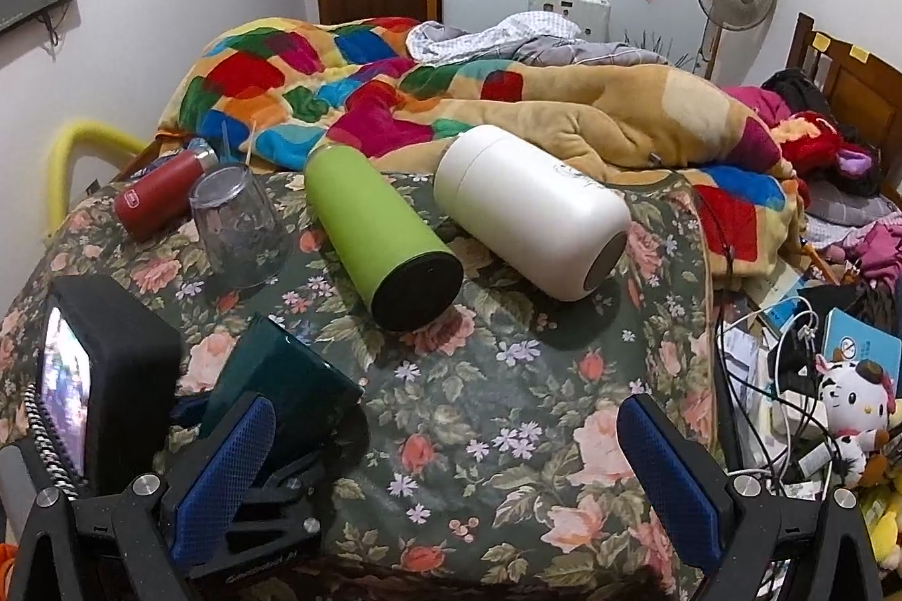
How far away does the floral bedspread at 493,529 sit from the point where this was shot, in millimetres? 189 millimetres or so.
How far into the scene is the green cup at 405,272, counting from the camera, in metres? 0.236 metres or so.
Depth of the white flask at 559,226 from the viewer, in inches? Depth: 9.3 inches.
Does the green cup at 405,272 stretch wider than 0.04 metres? Yes.
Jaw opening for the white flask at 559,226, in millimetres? Something like 77 millimetres.
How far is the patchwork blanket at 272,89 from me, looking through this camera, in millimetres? The camera is 703 millimetres from the patchwork blanket at 272,89.
